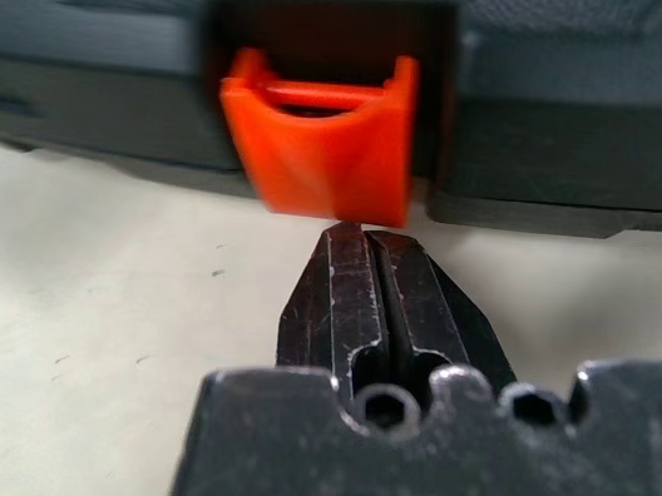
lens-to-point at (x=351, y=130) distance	0.067 m
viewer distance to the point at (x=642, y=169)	0.071 m
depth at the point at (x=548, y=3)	0.061 m
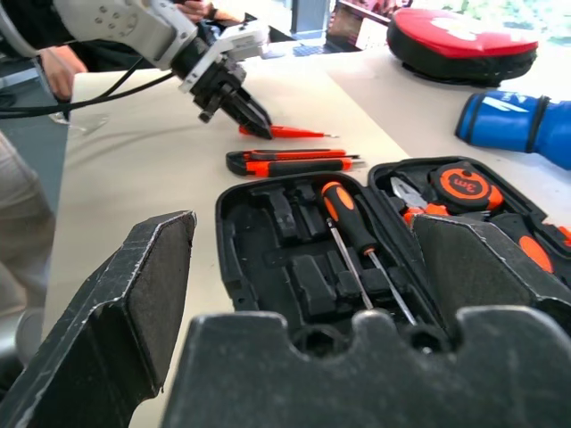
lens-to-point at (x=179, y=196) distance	0.348 m
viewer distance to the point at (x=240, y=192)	0.319 m
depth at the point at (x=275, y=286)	0.268 m
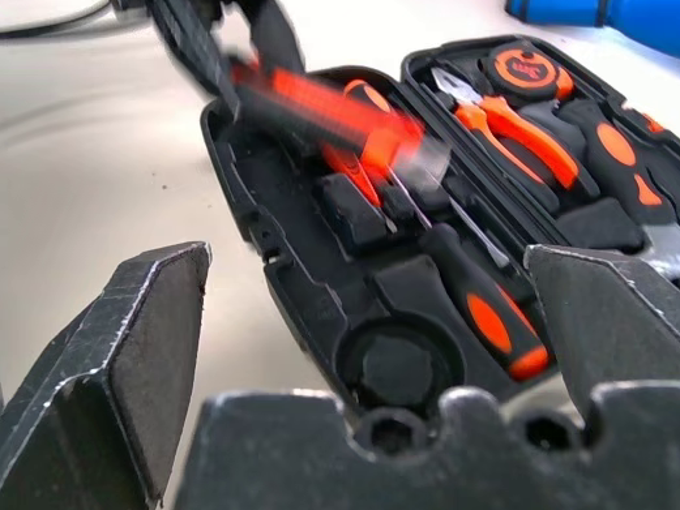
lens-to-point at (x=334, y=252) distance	0.281 m
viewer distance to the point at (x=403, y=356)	0.237 m
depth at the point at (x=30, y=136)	0.328 m
